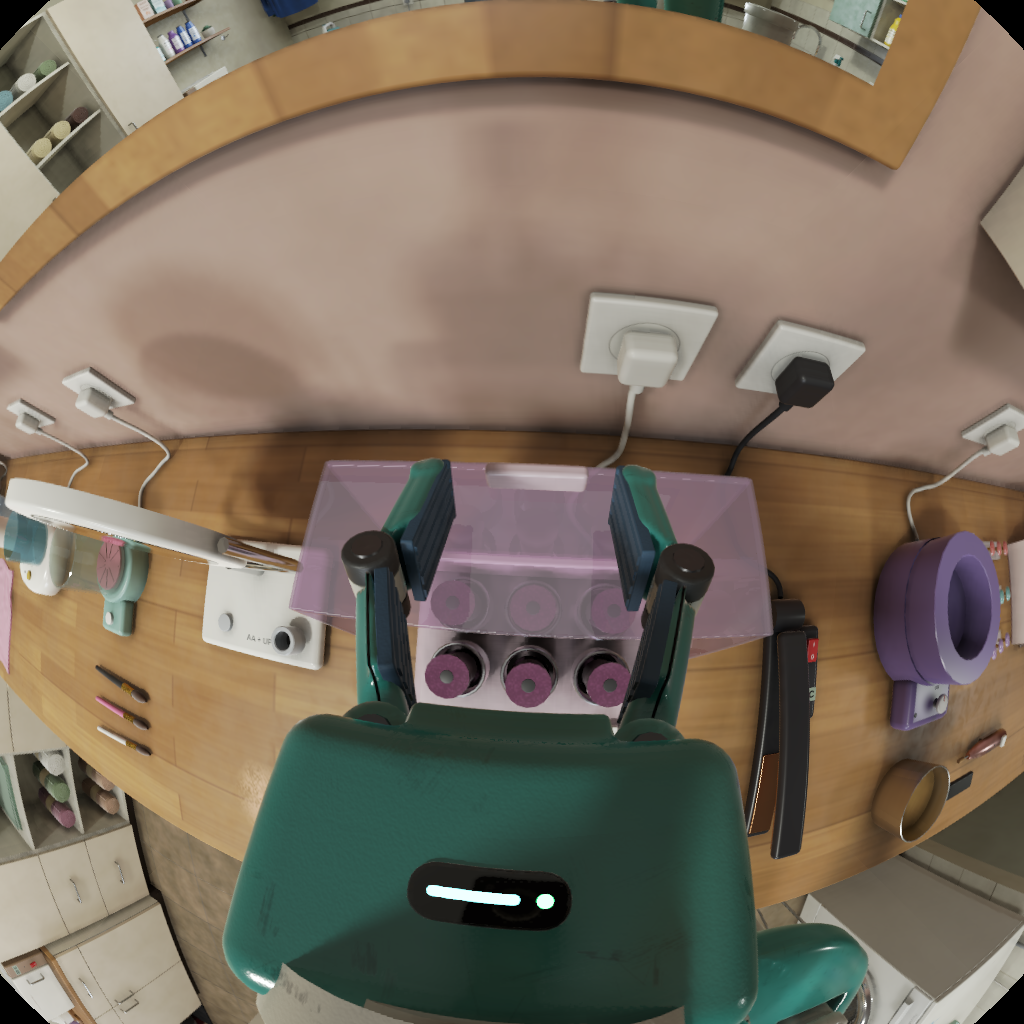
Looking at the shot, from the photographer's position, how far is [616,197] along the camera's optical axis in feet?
0.519

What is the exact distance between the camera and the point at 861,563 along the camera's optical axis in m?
0.363

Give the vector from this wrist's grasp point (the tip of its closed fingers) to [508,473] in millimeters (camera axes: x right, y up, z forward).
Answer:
(-8, 14, 22)

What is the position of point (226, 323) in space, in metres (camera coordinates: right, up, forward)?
(-0.224, 0.148, 0.249)

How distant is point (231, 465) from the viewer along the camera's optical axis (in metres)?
0.439

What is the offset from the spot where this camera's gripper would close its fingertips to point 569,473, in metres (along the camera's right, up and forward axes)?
(0.016, 0.014, 0.020)

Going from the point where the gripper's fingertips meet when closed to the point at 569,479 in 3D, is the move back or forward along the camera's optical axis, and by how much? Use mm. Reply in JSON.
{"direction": "forward", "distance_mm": 21}

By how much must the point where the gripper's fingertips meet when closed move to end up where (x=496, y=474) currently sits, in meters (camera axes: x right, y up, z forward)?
(-0.012, 0.014, 0.022)

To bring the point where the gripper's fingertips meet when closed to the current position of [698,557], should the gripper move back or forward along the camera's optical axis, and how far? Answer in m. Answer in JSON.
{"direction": "back", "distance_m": 0.039}

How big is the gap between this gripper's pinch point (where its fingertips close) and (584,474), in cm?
3.2

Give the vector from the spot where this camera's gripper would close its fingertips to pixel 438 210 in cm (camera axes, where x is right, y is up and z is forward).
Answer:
(-4.4, 15.5, 3.7)

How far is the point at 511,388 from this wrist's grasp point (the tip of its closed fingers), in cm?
24.0

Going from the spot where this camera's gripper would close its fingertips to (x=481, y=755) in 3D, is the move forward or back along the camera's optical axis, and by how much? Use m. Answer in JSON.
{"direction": "back", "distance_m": 0.087}

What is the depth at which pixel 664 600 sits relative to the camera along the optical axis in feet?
0.291

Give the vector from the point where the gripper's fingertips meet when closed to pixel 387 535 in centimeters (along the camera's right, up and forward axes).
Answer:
(-3.9, -0.7, -3.0)

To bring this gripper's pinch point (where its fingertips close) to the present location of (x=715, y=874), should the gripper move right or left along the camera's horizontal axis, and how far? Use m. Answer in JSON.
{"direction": "right", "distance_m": 0.019}

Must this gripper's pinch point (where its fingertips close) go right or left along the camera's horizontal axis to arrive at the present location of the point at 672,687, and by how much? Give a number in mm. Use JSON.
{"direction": "right", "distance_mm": 27}

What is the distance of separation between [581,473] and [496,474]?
0.106ft
